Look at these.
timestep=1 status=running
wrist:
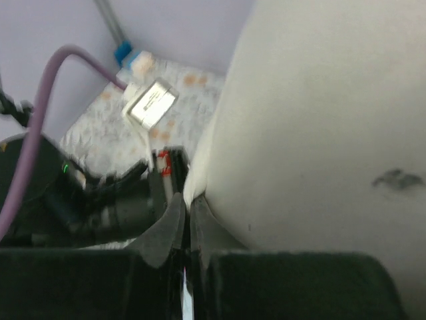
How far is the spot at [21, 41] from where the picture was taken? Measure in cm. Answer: 65.4 cm
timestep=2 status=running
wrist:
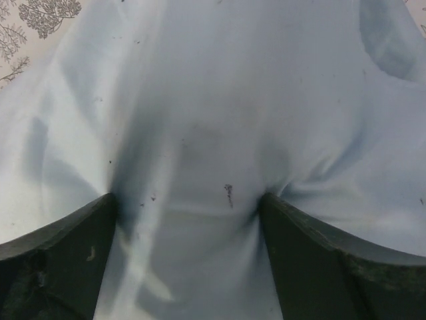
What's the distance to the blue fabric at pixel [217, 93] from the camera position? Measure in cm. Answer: 14.9 cm
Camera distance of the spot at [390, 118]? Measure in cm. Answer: 16.3 cm
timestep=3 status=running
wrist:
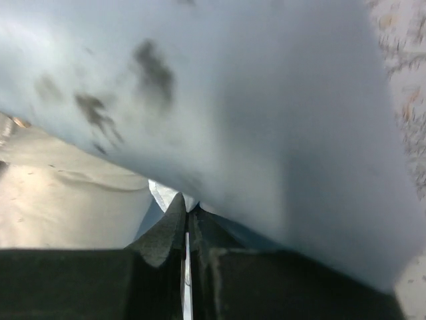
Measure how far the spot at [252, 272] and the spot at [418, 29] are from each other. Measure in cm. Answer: 30.7 cm
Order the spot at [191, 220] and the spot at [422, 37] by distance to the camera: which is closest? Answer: the spot at [191, 220]
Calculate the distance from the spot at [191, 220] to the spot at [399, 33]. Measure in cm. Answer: 26.9 cm
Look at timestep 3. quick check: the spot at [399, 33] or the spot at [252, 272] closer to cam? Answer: the spot at [252, 272]
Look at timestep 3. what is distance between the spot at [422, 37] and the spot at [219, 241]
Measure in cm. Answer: 27.4 cm
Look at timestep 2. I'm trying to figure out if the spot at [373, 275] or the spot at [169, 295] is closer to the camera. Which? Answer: the spot at [373, 275]
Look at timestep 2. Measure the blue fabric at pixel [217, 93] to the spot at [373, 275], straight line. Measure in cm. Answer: 11.1 cm
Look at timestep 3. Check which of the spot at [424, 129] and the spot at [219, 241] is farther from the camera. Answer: the spot at [424, 129]
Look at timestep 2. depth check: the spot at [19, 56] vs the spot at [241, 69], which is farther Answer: the spot at [19, 56]
